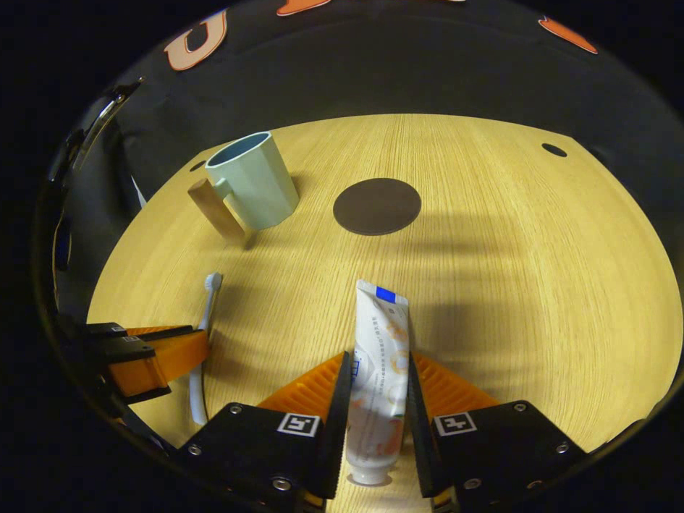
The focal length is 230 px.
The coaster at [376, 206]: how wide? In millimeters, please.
About 91 mm across.
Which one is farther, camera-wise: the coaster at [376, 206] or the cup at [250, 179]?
the coaster
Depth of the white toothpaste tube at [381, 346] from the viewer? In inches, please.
I'd say 5.0 in.
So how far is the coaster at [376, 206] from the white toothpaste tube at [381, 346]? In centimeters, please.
15.6 cm
